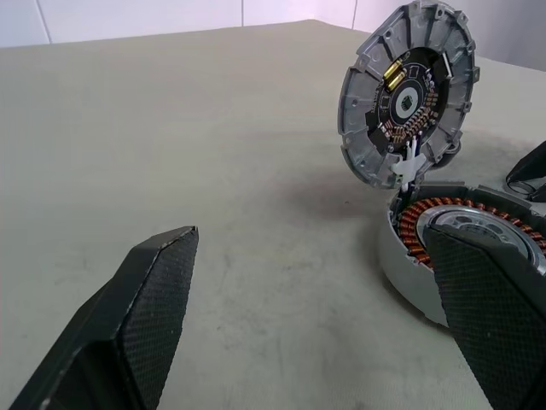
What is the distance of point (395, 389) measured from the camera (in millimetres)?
122

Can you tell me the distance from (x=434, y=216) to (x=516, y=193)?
11.2 cm

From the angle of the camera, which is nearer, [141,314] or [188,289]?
[141,314]

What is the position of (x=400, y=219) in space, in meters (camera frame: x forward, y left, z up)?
(0.170, -0.063, -0.005)

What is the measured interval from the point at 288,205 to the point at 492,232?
11.0cm

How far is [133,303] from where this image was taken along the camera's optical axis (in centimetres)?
6.2

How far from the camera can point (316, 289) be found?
160mm

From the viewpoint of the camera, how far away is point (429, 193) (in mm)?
182

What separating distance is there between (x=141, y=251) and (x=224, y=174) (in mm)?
168

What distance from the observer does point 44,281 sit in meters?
0.16

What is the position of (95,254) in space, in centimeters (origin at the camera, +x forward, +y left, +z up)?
(17.2, 9.3, -2.4)

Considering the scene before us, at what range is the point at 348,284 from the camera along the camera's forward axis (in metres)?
0.16

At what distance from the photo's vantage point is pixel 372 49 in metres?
0.14

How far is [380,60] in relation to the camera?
143mm

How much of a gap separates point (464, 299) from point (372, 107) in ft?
0.33

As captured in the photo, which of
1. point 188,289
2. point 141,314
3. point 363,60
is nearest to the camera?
point 141,314

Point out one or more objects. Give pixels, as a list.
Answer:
- motor housing [410, 274]

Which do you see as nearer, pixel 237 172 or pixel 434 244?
pixel 434 244
